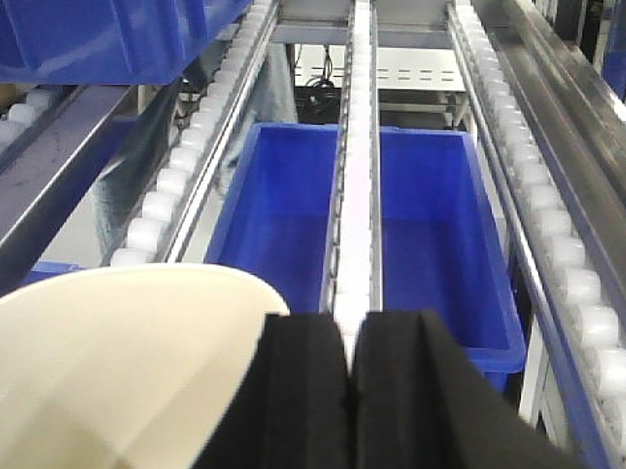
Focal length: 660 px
- Where in the image can you see any tracks?
- (355, 148)
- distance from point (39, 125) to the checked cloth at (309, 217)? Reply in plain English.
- I don't see the checked cloth anywhere in the frame.
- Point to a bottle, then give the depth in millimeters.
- There isn't a bottle in this view.
